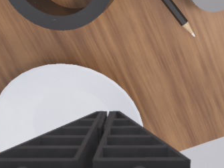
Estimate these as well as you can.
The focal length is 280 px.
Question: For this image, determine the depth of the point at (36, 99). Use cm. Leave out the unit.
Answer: 34

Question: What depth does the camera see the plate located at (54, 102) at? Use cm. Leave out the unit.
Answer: 34

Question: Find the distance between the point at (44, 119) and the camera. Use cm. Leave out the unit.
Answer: 36

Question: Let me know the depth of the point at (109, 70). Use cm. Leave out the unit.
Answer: 32

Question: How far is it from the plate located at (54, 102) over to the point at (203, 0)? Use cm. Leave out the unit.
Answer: 21

